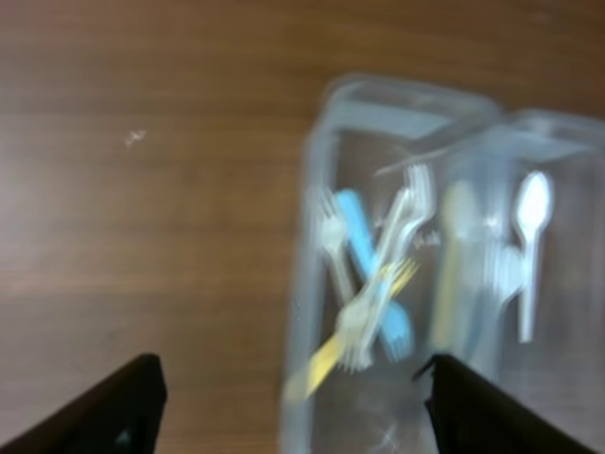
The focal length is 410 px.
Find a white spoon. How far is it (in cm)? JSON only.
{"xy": [533, 206], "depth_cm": 40.2}
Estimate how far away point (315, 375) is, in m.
0.36
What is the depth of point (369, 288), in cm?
36.9
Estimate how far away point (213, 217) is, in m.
0.34
